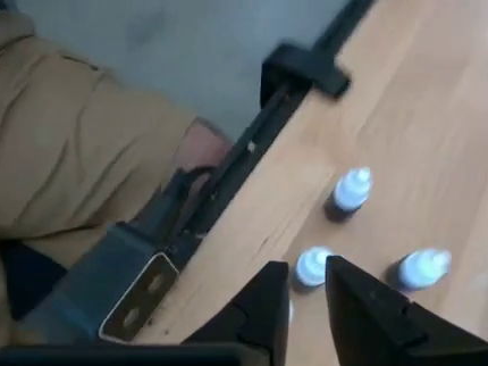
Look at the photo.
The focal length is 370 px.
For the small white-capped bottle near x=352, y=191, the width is 18 mm.
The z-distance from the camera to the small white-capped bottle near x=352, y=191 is 192 mm.
